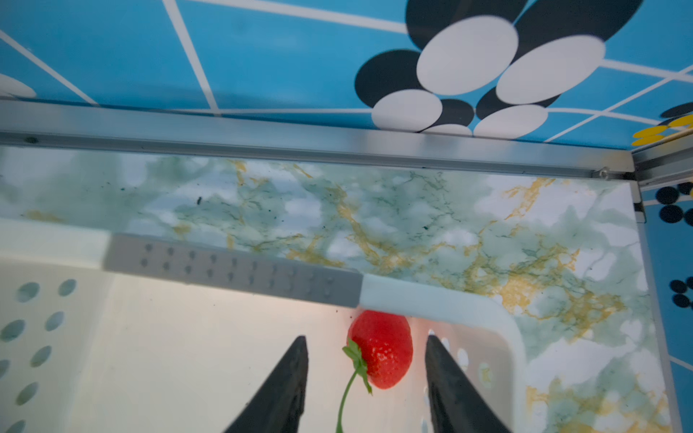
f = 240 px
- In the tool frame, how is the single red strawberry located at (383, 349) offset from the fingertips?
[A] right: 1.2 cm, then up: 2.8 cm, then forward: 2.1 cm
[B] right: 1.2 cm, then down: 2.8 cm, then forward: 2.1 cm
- B
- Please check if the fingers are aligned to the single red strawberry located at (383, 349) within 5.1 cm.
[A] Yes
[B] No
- A
